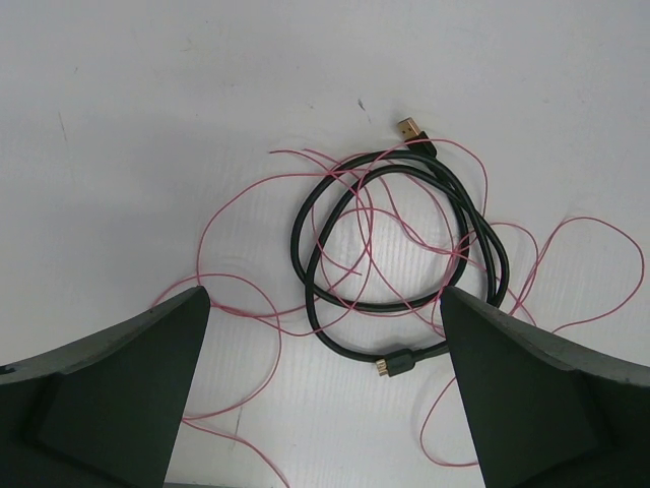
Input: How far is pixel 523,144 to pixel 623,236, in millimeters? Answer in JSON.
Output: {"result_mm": 108}
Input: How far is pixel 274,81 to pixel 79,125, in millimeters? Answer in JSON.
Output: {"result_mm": 121}
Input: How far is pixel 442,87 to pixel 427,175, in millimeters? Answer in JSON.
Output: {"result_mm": 62}
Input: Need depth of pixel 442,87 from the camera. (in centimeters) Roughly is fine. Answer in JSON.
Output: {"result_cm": 27}
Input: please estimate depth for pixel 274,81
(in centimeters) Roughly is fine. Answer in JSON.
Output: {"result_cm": 25}
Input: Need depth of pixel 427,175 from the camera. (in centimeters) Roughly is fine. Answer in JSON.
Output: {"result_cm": 26}
